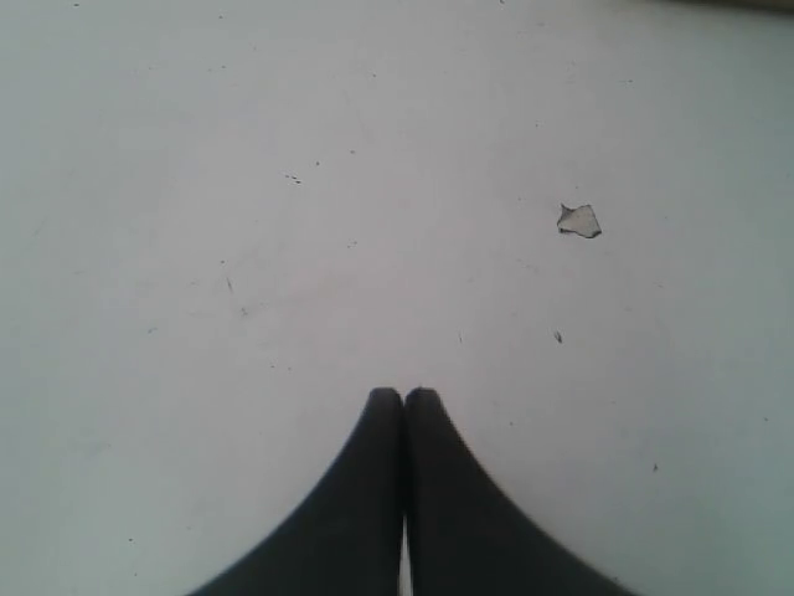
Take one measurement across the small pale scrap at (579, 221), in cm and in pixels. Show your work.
True span ≈ 1.9 cm
Edges: (557, 220), (597, 222)
Span in pixels = √((597 - 557)² + (222 - 220)²) = 40 px
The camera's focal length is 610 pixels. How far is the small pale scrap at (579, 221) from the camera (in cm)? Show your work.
Depth = focal length · true span / span in pixels = 610 · 1.9 / 40 = 29.0 cm
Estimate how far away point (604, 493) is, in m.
0.22
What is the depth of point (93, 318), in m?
0.25
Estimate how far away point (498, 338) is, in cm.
25.2
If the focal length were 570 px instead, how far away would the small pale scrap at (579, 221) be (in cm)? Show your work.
Depth = focal length · true span / span in pixels = 570 · 1.9 / 40 = 27.1 cm
